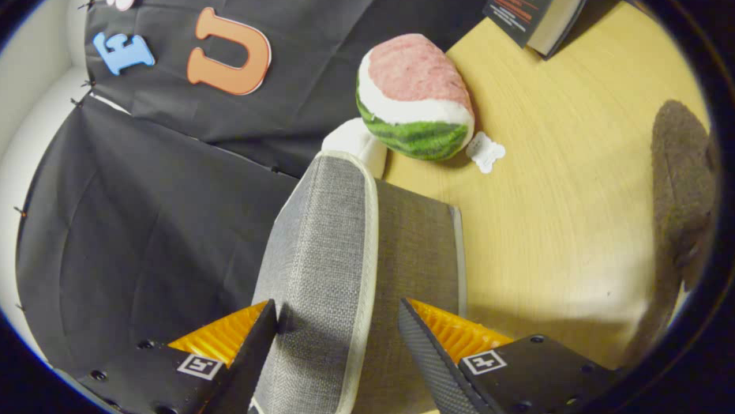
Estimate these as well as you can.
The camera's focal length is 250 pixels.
Give me the difference in range between the black cloth wall at pixel (147,216) and the grey fabric storage box at pixel (336,279), the first being farther. (in centimetres) A rough figure will do.
59
Compute the depth of the watermelon-slice plush at pixel (414,97) in camera coordinates. (in centimetres) A rough figure will do.
26
Give me the range from the camera to the small white tag at pixel (486,154). (in centimetres) A rough figure will do.
28
Please tell me the depth of pixel (327,358) as seen from the camera. (in centimetres) A rough figure will do.
12
In the actual world, pixel (254,32) is how far from pixel (280,137) (centimetres)? A rough figure will do.
46
Checking: how far is pixel (455,133) from my camera right now (centimetres)? A rough figure will do.
25
Of pixel (254,32) and pixel (203,293), which one is farther from the camera?
pixel (203,293)
